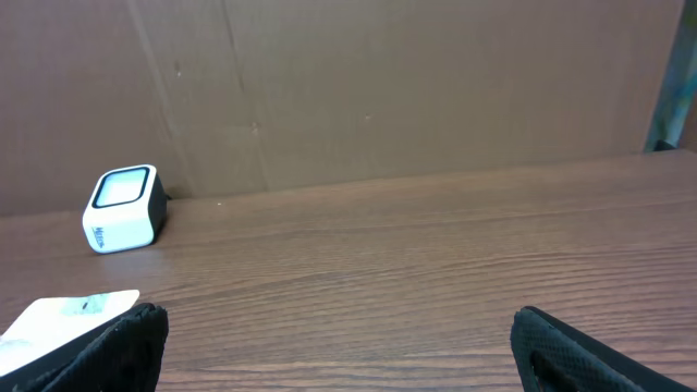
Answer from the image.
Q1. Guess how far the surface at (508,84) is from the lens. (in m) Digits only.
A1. 0.581

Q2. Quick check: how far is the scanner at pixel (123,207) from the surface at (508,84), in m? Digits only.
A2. 0.626

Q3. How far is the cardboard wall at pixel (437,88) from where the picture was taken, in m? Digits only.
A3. 0.584

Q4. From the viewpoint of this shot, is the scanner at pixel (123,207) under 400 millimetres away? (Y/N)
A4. N

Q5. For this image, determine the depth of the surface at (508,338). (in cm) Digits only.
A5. 30.3

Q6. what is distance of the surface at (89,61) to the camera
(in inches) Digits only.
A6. 22.1

